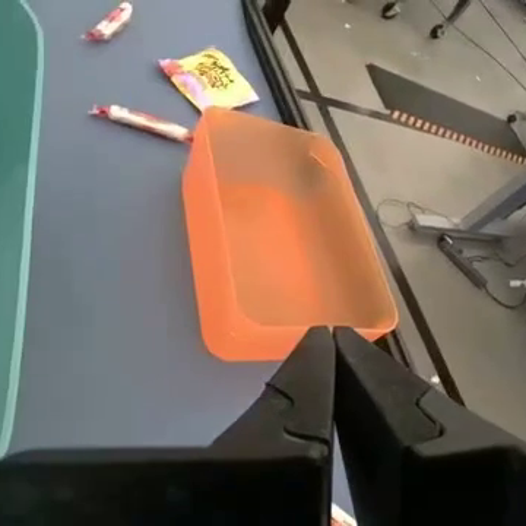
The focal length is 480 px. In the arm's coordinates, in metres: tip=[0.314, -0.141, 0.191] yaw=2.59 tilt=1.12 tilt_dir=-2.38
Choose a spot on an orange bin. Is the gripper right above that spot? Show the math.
Orange bin: pixel (276, 250)
Going straight down, the gripper lands at: (126, 519)
Gap right in the image ≈ 0.078 m
Gap up in the image ≈ 0.209 m
Image right, in the arm's axes = (cos(yaw), sin(yaw)) = (cos(2.59), sin(2.59)) = (-0.852, 0.524)
Image up, in the arm's axes = (-sin(yaw), cos(yaw)) = (-0.524, -0.852)
Move = gap right × image right + gap up × image up = 0.078 × (-0.852, 0.524) + 0.209 × (-0.524, -0.852) = (-0.176, -0.137) m
Target = tip + move = (0.314, -0.141) + (-0.176, -0.137) = (0.138, -0.278) m
Length of the move = √((-0.176)² + (-0.137)²) = 0.223 m
Lined up (within 0.02 m)? 0.223 ≥ 0.02, so no
